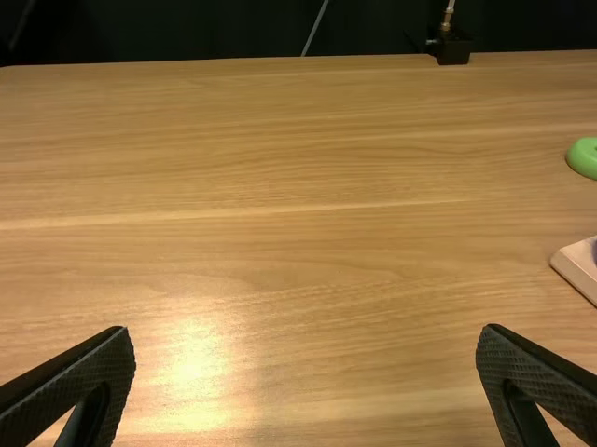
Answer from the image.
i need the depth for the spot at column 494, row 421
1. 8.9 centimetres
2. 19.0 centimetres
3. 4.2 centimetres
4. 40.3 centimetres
2. 19.0 centimetres
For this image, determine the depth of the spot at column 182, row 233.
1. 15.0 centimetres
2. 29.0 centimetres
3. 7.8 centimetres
2. 29.0 centimetres
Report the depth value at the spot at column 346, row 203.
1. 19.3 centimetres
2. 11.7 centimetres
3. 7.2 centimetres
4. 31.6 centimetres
4. 31.6 centimetres
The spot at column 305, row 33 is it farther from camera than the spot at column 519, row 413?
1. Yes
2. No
1. Yes
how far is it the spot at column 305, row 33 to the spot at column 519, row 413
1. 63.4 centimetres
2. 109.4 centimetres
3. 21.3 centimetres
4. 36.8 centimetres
1. 63.4 centimetres
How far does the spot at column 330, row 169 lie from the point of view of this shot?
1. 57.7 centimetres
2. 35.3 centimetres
2. 35.3 centimetres
